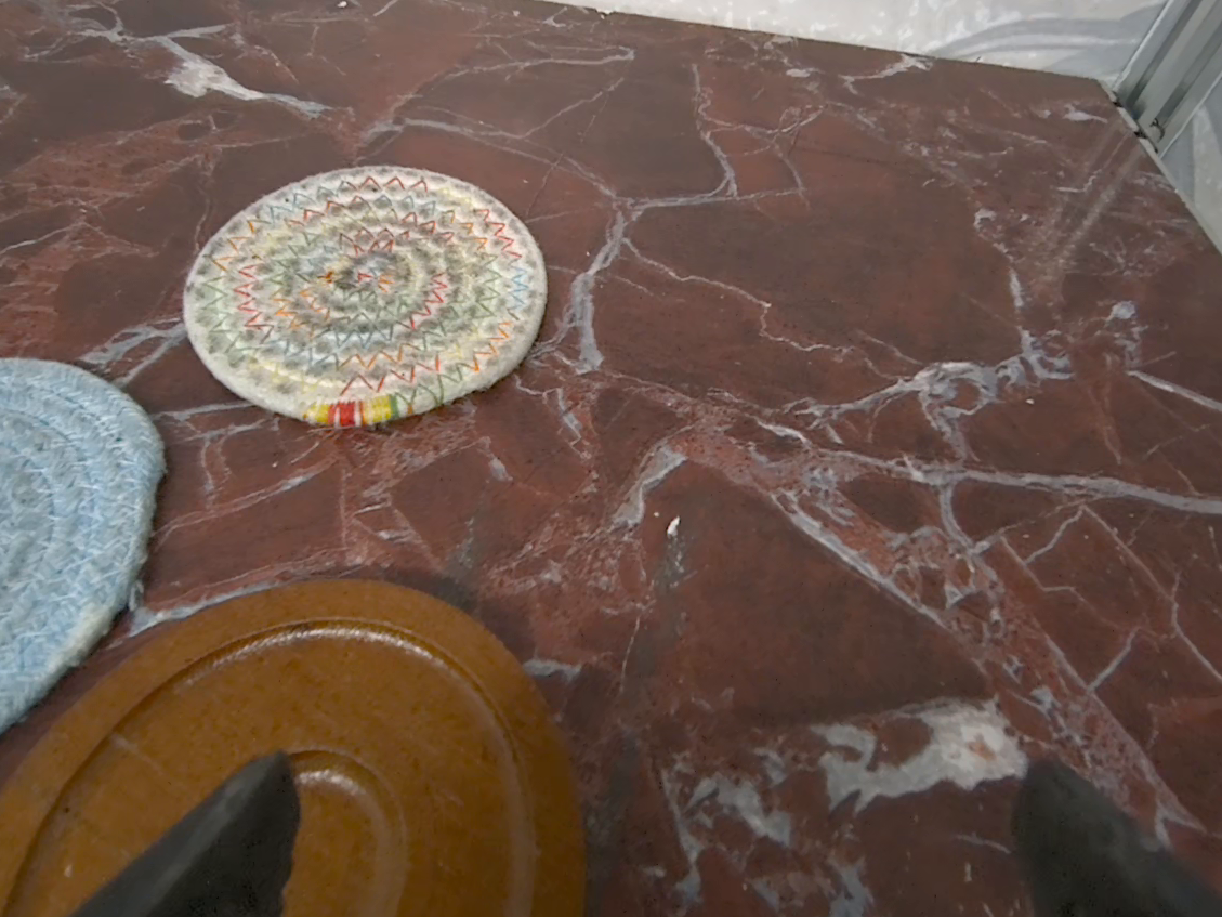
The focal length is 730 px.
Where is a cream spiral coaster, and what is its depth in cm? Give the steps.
Pixel: (365, 296)
Opposite edges: (191, 342), (536, 247)
Span in the image = sqrt((536 - 191)^2 + (342 - 247)^2) = 358 px
True span ≈ 10.5 cm
Distance from the camera = focal length * true span / span in the image = 730 * 10.5 / 358 = 21.4 cm
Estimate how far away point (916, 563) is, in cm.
20.3
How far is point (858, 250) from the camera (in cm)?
28.4
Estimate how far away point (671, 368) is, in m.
0.234
